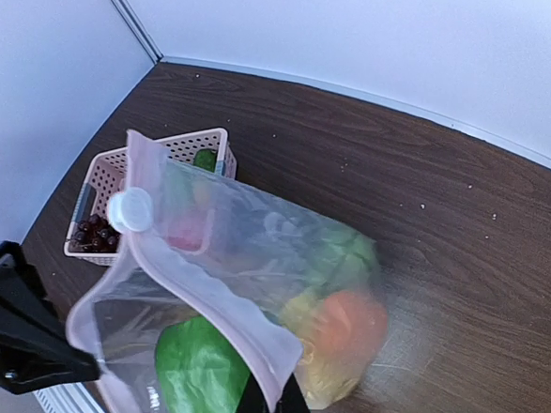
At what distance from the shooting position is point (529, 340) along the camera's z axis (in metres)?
0.30

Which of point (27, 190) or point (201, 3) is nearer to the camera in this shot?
point (201, 3)

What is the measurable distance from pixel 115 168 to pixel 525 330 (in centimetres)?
73.0

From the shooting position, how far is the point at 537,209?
1.212ft

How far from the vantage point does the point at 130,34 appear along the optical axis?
75.3 cm

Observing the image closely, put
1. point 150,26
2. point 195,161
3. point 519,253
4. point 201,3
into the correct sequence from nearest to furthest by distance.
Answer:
point 519,253 < point 195,161 < point 201,3 < point 150,26

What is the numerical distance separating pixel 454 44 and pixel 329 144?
26.1 cm

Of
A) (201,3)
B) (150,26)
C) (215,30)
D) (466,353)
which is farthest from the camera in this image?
(150,26)

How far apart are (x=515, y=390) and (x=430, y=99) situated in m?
0.47

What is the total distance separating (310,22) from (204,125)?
28.8 centimetres

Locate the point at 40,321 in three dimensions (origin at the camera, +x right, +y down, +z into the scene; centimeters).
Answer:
(-11.2, 5.5, 11.7)

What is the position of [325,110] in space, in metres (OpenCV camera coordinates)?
(0.090, -0.174, 0.554)

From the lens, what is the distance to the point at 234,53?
0.67m

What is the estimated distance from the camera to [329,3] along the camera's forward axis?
1.407ft

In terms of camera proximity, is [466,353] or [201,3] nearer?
[466,353]

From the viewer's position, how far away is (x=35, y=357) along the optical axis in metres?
0.11

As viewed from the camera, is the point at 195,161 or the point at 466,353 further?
the point at 195,161

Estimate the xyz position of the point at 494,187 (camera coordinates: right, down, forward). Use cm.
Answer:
(33.3, -2.9, 40.6)

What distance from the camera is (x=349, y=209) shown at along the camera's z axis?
1.498 feet

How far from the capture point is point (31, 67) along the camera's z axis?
0.56 metres

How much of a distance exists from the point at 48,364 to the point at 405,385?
37.4 centimetres

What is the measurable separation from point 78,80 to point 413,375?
94.6 cm

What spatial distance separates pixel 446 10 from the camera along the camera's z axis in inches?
13.05
